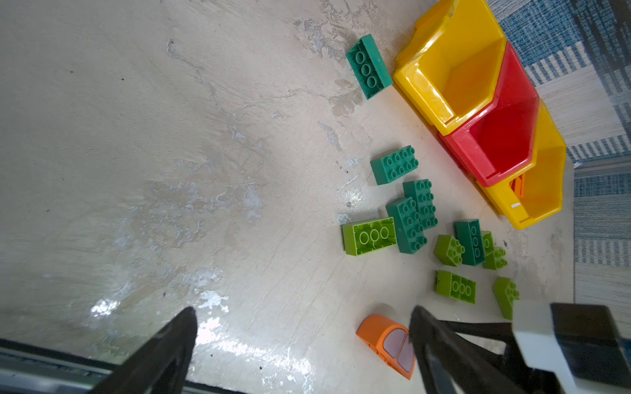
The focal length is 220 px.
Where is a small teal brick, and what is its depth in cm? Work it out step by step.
Pixel: (397, 163)
Edges: (390, 154), (400, 177)
Size in pixels = √((400 − 390)² + (177 − 154)²) = 25 px
Real size ≈ 3.1 cm
Distance from the camera = focal length × real size / size in pixels = 220 × 3.1 / 25 = 27.3 cm
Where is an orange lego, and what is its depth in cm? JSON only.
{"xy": [382, 333], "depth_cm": 23.3}
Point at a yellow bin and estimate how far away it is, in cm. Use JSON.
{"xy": [450, 60], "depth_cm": 39.9}
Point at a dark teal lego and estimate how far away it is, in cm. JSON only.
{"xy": [364, 58], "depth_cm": 27.9}
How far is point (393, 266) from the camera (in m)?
0.29
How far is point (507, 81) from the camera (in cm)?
38.3
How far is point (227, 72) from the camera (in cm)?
22.0
